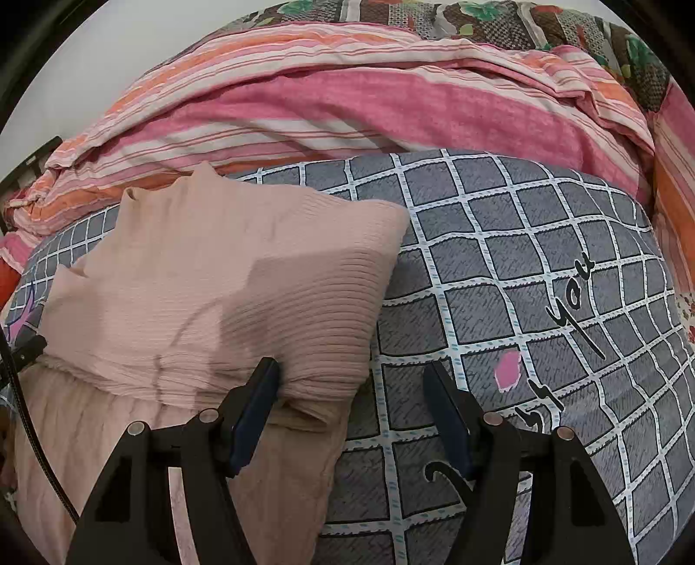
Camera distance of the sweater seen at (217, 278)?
0.161 meters
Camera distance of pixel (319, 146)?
0.230 meters
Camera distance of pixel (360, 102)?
0.195 meters
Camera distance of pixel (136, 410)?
0.110 meters
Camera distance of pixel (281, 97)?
0.196 meters
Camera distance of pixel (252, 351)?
0.122 meters
